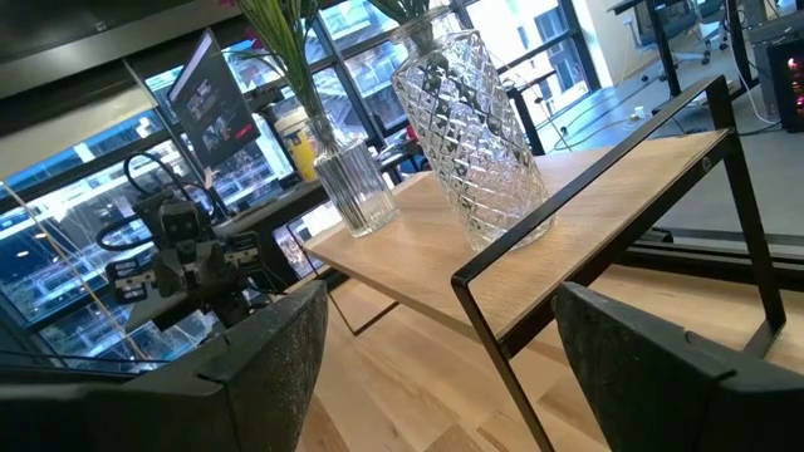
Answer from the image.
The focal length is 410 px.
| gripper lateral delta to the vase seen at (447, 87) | 0.4 in right. |
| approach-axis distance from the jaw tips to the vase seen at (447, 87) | 5.5 in. |
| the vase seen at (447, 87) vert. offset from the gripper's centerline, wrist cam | 1.9 in up. |
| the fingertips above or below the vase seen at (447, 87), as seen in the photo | Below. |
